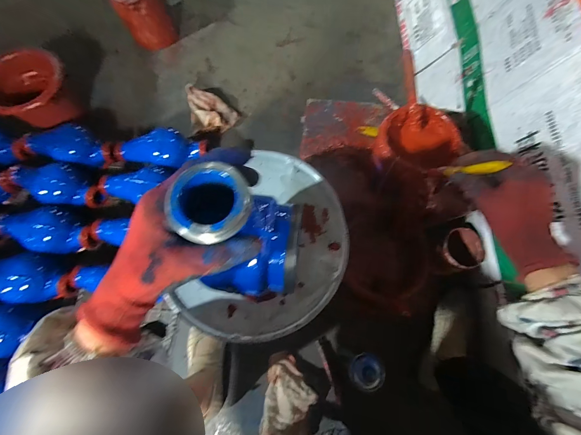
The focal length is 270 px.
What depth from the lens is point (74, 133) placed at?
2.440 feet

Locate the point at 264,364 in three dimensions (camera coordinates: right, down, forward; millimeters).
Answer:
(-63, 356, 658)

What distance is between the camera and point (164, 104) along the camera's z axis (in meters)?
0.896

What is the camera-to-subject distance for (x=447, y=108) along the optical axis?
2.325 feet

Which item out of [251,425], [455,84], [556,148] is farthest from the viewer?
[455,84]

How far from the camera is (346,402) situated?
2.172 ft

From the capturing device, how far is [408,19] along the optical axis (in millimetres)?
926

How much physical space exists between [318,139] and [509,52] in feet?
1.475

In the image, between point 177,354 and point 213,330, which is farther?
point 177,354

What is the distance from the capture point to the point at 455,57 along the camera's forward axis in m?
0.751

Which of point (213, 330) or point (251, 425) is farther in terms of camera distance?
point (251, 425)

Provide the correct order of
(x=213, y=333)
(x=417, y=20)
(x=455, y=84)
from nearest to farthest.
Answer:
(x=213, y=333) < (x=455, y=84) < (x=417, y=20)

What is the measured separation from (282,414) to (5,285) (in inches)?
27.84

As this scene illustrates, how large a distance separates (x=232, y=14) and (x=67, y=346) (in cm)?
124.0

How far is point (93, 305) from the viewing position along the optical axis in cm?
20.7

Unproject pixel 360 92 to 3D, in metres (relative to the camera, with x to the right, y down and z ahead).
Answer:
(0.220, -0.391, 0.850)

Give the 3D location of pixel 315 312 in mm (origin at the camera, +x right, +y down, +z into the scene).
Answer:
(36, 136, 388)

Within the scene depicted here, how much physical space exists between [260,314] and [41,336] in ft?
0.781

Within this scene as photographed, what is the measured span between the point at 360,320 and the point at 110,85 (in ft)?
3.589

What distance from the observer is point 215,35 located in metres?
1.013

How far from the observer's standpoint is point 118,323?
0.685 ft

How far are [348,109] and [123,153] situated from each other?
60.5cm

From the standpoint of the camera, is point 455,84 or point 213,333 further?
point 455,84
